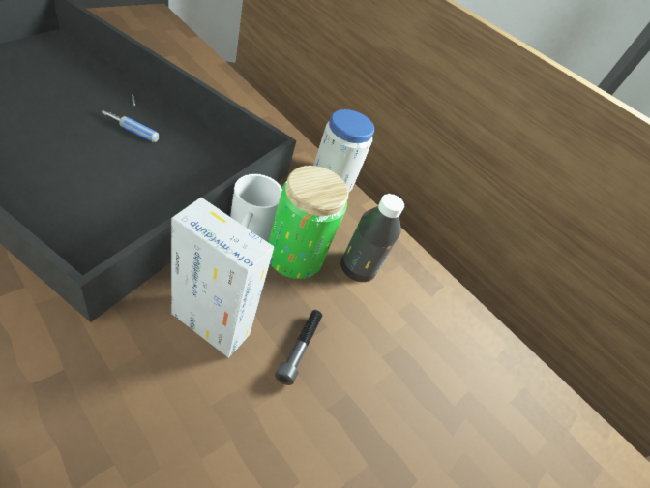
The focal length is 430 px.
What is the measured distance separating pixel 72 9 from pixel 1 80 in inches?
8.15

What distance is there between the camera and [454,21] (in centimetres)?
81.1

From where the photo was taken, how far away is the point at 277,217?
0.563 meters

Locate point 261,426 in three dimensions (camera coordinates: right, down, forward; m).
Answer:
(-0.071, 0.201, 0.474)

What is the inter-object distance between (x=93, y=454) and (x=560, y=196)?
0.800 metres

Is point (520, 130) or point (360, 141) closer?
point (360, 141)

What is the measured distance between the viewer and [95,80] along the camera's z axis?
78.4cm

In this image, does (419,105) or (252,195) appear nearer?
(252,195)

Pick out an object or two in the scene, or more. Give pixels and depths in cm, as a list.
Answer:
- jar (345, 144): 67.5 cm
- screwdriver (134, 127): 70.5 cm
- bottle (372, 239): 57.9 cm
- bolt (298, 350): 52.3 cm

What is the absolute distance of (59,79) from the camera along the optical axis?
759 mm

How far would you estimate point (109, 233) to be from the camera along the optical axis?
577 mm

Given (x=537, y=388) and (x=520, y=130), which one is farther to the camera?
(x=520, y=130)

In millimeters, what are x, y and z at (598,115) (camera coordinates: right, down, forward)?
(427, -201, 702)

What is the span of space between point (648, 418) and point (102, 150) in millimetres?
1066

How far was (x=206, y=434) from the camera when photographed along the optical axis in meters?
0.453

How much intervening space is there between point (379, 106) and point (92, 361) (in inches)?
31.51

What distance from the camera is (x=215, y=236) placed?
40.1 cm

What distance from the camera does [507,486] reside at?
50.8 centimetres
